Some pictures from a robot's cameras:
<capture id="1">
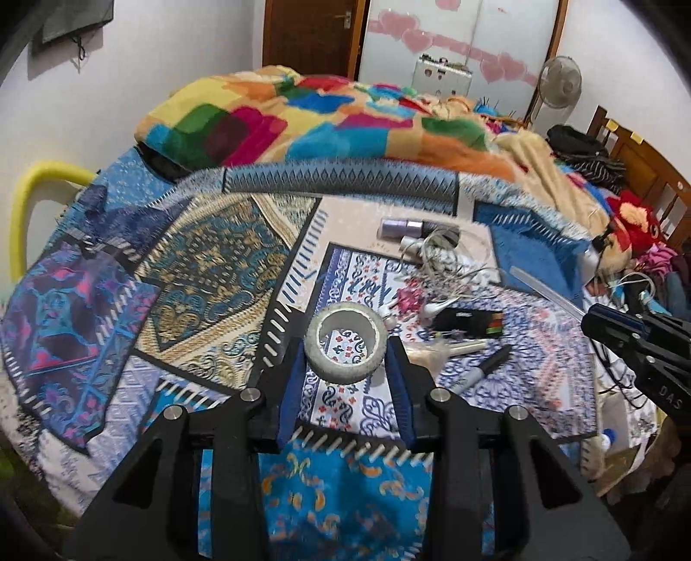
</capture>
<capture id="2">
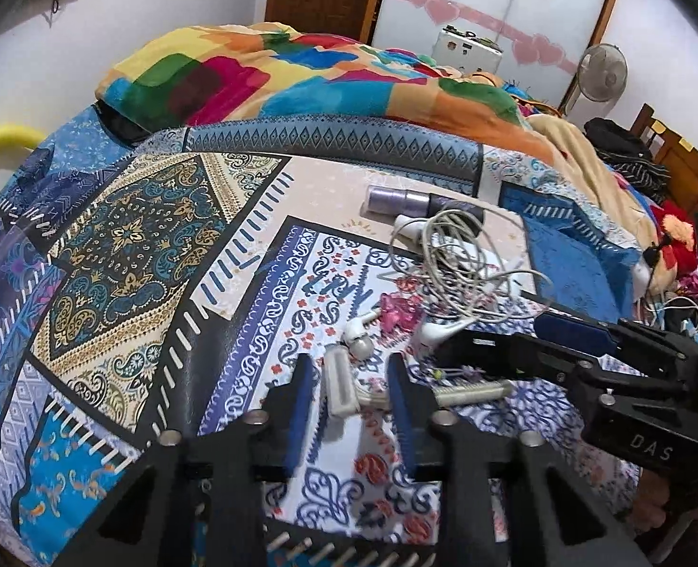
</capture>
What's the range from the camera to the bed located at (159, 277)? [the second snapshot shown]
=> That's 0.144m.
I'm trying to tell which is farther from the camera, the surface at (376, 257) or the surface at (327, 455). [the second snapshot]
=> My answer is the surface at (376, 257).
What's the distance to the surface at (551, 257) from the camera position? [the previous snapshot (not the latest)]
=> 0.288m, roughly.
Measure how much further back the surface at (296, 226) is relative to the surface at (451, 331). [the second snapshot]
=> The surface at (296, 226) sits 0.043m further back.
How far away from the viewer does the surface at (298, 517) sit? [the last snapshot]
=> 0.089m from the camera.
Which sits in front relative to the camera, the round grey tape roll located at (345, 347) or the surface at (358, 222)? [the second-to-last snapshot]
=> The round grey tape roll located at (345, 347), it seems.
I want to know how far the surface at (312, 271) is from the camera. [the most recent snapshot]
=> Depth: 0.160m.
